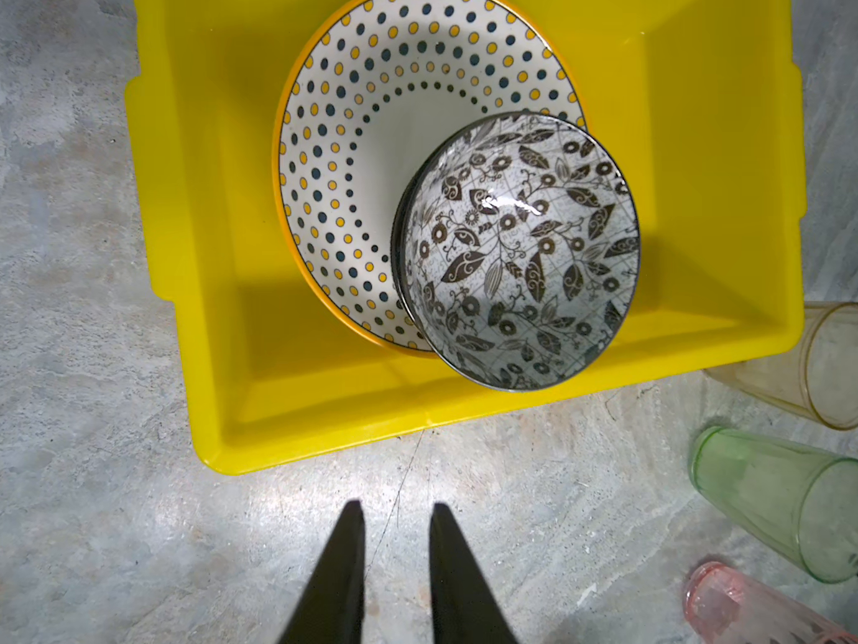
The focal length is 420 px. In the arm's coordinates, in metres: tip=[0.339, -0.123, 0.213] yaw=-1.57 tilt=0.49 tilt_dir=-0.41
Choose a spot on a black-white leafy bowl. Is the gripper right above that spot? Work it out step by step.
Black-white leafy bowl: pixel (517, 228)
Spot straight below the gripper: (329, 356)
Error right in the picture ~ 0.099 m
Error up in the picture ~ 0.076 m
Picture right, in the arm's axes = (cos(yaw), sin(yaw)) = (cos(-1.57), sin(-1.57)) = (0.001, -1.000)
Picture up, in the arm's axes = (-sin(yaw), cos(yaw)) = (1.000, 0.001)
Move = error right * picture right + error up * picture up = 0.099 * (0.001, -1.000) + 0.076 * (1.000, 0.001) = (0.076, -0.099) m
Target = tip + move = (0.339, -0.123) + (0.076, -0.099) = (0.415, -0.222) m
Distance to move = sqrt(0.076**2 + (-0.099)**2) = 0.125 m
Lined up (within 0.02 m)? 0.125 >= 0.02, so no
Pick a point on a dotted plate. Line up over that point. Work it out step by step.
Dotted plate: pixel (426, 56)
Spot straight below the gripper: (329, 356)
Error right in the picture ~ 0.058 m
Error up in the picture ~ 0.179 m
Picture right, in the arm's axes = (cos(yaw), sin(yaw)) = (cos(-1.57), sin(-1.57)) = (0.001, -1.000)
Picture up, in the arm's axes = (-sin(yaw), cos(yaw)) = (1.000, 0.001)
Move = error right * picture right + error up * picture up = 0.058 * (0.001, -1.000) + 0.179 * (1.000, 0.001) = (0.179, -0.058) m
Target = tip + move = (0.339, -0.123) + (0.179, -0.058) = (0.518, -0.181) m
Distance to move = sqrt(0.179**2 + (-0.058)**2) = 0.188 m
Already lined up (within 0.02 m)? 0.188 >= 0.02, so no
